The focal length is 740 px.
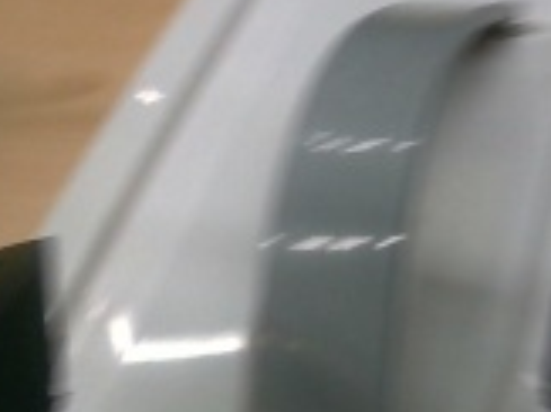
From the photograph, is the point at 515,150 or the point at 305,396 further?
the point at 515,150

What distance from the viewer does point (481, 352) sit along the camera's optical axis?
0.150 meters

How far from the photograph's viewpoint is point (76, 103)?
216 millimetres

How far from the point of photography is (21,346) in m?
0.081

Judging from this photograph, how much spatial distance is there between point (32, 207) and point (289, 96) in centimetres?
7.5

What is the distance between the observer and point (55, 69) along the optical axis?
0.744 ft

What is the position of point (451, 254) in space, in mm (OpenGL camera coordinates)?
(39, -11, -164)

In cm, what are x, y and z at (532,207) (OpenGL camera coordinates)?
(5.7, -0.1, -16.8)

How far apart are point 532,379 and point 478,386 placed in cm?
1.0

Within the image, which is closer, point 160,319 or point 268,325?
point 268,325

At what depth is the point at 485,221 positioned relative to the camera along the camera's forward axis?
0.168m

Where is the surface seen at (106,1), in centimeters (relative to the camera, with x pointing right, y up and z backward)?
(-5.6, 6.7, -24.3)

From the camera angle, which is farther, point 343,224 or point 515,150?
point 515,150

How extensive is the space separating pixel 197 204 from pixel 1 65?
0.308 feet

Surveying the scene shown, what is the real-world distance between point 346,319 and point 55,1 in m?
0.176

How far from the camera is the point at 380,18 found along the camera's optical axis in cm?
15.2

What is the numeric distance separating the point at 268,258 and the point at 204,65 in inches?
4.03

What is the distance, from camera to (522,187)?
0.172 meters

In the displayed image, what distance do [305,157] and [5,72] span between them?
13.8 cm

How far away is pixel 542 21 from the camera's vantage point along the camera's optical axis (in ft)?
0.664

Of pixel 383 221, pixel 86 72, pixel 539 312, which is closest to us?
pixel 383 221

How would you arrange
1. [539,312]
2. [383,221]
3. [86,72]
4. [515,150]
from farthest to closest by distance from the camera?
1. [86,72]
2. [515,150]
3. [539,312]
4. [383,221]

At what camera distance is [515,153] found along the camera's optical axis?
178 millimetres
